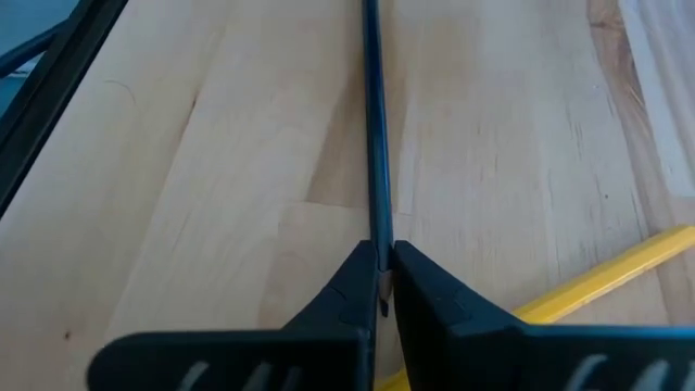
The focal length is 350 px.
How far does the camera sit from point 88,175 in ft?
0.373

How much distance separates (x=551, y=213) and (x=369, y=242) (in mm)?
58

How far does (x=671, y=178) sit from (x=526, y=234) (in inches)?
2.15

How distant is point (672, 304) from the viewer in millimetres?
98

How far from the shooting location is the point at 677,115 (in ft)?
0.403

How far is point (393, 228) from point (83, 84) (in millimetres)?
125

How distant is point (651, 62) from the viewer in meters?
0.133

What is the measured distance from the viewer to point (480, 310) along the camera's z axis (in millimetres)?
64

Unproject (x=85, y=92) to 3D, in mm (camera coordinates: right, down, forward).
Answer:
(-98, -38, 127)

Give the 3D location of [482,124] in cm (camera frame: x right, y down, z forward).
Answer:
(4.5, -2.5, 12.1)

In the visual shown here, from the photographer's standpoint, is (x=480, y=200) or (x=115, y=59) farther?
(x=115, y=59)

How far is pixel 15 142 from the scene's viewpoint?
0.117m

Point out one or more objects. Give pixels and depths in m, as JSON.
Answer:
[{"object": "slim black pen", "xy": [373, 131], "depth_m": 0.118}]

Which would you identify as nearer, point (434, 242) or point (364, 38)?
point (434, 242)

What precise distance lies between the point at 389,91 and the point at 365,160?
0.030 metres

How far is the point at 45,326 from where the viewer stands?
9.6 cm

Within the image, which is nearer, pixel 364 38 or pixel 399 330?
pixel 399 330

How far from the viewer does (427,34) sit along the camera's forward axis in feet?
0.453
